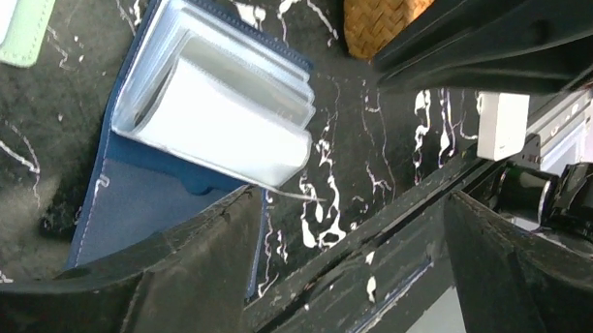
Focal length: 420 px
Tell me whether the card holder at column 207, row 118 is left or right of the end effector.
Left!
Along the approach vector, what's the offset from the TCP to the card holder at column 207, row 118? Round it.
Looks like 0.07m.
